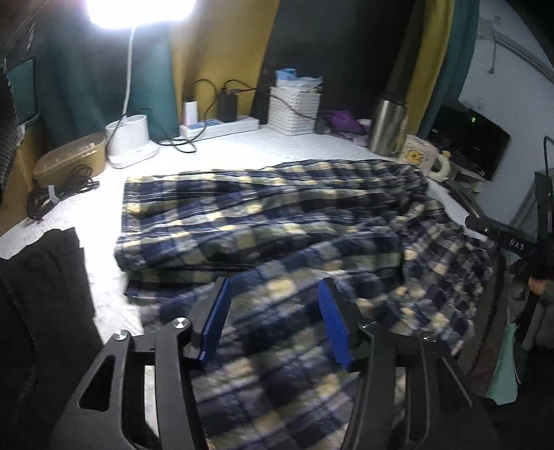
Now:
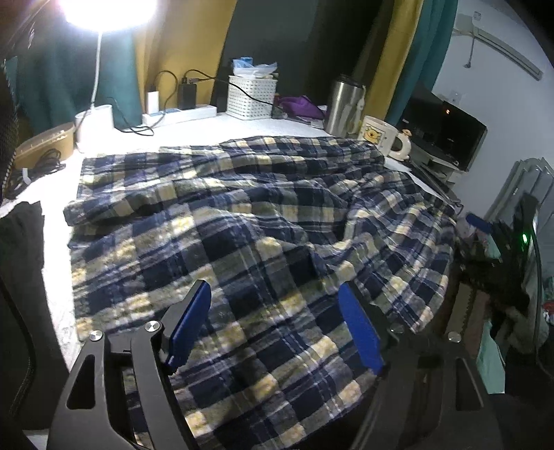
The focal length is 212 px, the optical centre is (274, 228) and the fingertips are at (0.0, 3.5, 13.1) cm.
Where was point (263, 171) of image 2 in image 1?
[328, 205]
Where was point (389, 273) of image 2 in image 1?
[434, 312]
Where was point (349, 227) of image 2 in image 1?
[405, 272]
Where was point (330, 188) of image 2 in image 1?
[390, 226]
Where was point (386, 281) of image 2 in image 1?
[429, 321]
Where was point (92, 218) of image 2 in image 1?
[155, 266]
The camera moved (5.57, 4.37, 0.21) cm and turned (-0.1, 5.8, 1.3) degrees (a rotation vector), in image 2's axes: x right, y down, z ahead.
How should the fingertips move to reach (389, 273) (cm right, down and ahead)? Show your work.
Same point in image 1: (434, 312)
Lens distortion: too large to triangulate
Estimated depth: about 16.1 cm
Right of the camera: about 10.0 cm
Down from the camera: about 4.0 cm
Offset = (right, down, depth) - fingertips = (10.0, 4.0, 16.1) - (0.0, 3.5, 13.1) = (10.0, 0.5, 3.0) cm
Between the fingers? no
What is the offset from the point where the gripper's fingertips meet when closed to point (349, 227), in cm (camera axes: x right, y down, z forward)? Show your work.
Same point in image 1: (405, 272)
Lens distortion: too large to triangulate
Estimated depth: about 20.1 cm
Right of the camera: about 7.4 cm
Down from the camera: about 0.0 cm
Offset = (right, down, depth) - fingertips = (7.4, 0.0, 20.1) - (0.0, 3.5, 13.1) = (7.4, -3.5, 7.0) cm
Between the fingers? no
